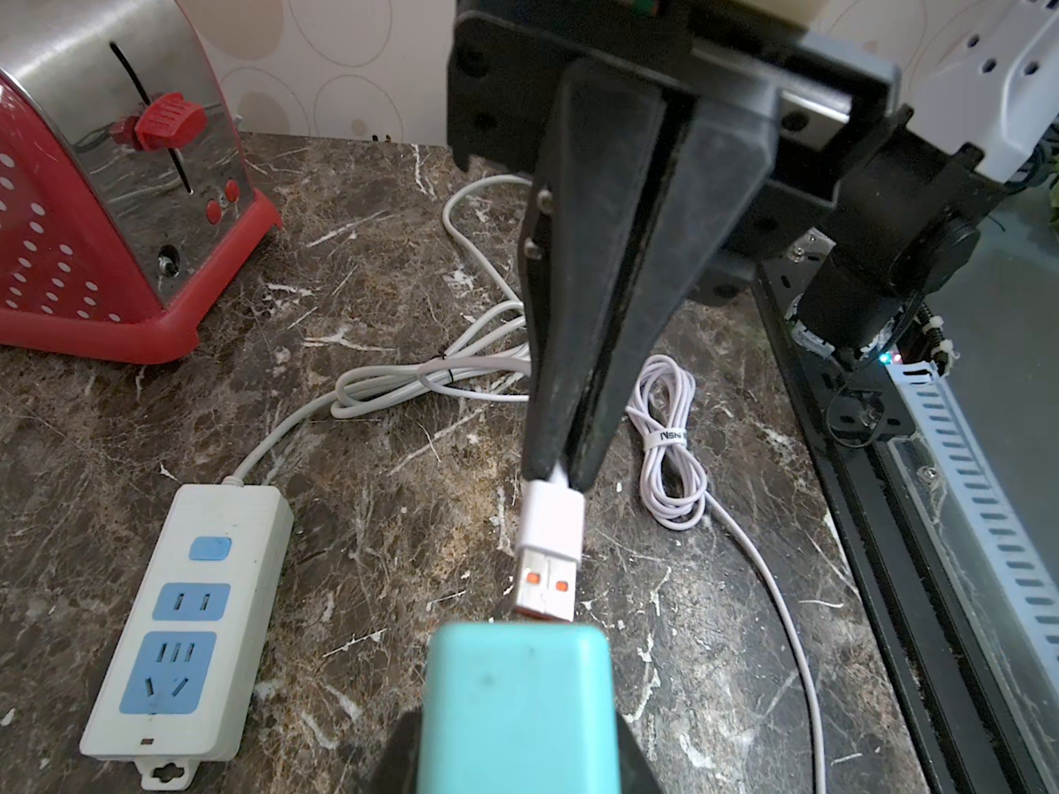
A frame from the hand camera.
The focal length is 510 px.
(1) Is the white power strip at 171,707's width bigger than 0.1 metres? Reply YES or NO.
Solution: NO
